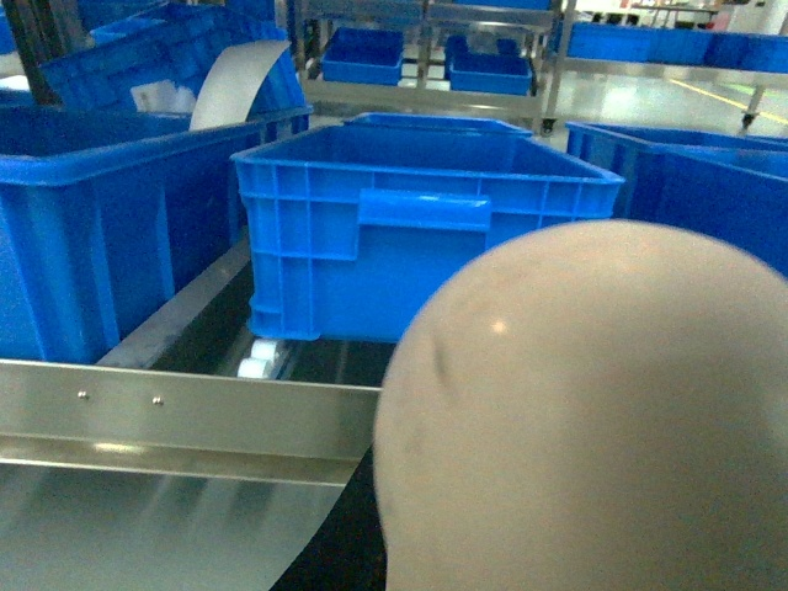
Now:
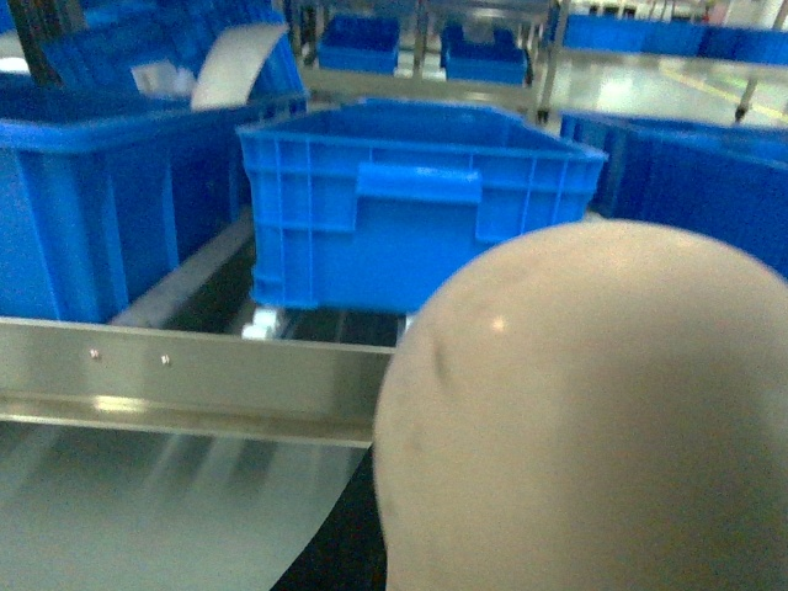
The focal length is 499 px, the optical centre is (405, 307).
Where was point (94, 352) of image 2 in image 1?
[82, 392]
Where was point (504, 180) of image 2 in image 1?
[513, 205]
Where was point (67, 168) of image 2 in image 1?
[51, 199]
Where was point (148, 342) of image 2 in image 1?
[139, 382]
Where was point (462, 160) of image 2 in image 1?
[469, 185]
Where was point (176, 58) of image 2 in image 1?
[176, 77]
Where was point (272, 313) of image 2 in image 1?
[271, 345]
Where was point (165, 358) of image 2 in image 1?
[157, 398]
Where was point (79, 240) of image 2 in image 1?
[65, 275]
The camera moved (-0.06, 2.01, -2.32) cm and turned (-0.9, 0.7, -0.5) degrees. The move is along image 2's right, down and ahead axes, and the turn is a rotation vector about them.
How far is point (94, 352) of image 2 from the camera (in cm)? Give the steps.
In image 1: (82, 392)
Lens distortion: small
With the camera's turn undone = (82, 392) rotated by (0.9, -0.7, 0.5) degrees = (73, 382)
Shift in y = 382 - 352 = 30 px
Pixels from centre = 382 - 307 = 75 px
Depth = (focal length * move down - pixels from centre * move ahead) / shift = (499 * 2.01 - 75 * (-2.32)) / 30 = (1002.99 - (-174)) / 30 = 1176.99 / 30 = 39.2 cm
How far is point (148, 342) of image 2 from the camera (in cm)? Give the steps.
In image 1: (139, 382)
Lens distortion: small
With the camera's turn undone = (139, 382) rotated by (0.9, -0.7, 0.5) degrees = (131, 372)
Shift in y = 372 - 342 = 30 px
Pixels from centre = 372 - 307 = 65 px
Depth = (focal length * move down - pixels from centre * move ahead) / shift = (499 * 2.01 - 65 * (-2.32)) / 30 = (1002.99 - (-150.8)) / 30 = 1153.79 / 30 = 38.5 cm
